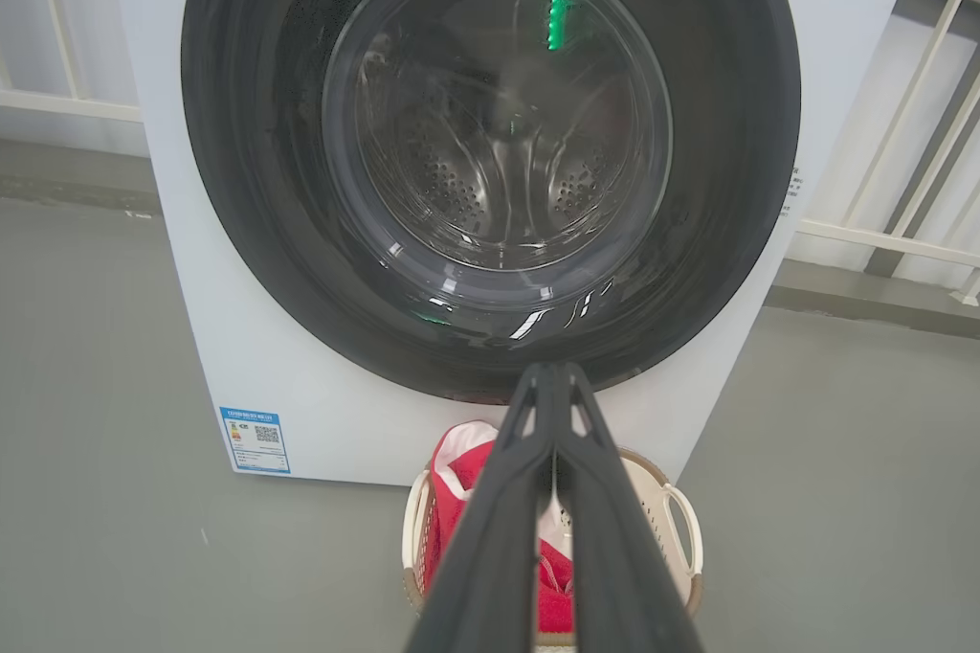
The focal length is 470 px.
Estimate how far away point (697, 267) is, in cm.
42.2
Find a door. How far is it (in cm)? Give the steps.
Pixel: (735, 155)
Edge pixels: (204, 184), (787, 184)
Apparent span = 787 - 204 = 583 px
Actual span ~ 46.8 cm
Depth = focal length * actual span / apparent span = 470 * 46.8 / 583 = 37.7 cm
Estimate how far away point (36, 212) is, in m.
1.077
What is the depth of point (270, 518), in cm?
55.4
